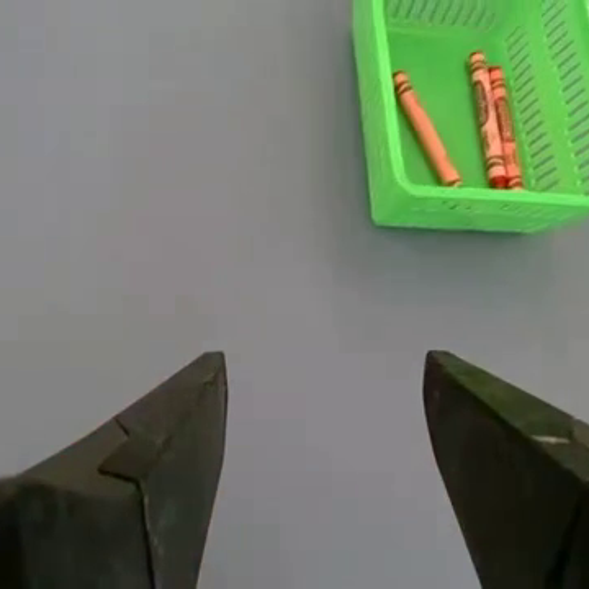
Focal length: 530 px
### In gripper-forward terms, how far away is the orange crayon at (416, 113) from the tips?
Around 0.190 meters forward.

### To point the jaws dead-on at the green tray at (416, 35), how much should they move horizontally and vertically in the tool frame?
You'd move 0.067 meters right and 0.087 meters up.

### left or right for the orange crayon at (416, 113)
Should be right.

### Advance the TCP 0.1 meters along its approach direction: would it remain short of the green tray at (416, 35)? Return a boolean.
true

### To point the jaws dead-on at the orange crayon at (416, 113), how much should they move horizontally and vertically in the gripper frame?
It's 0.060 meters right and 0.046 meters up.

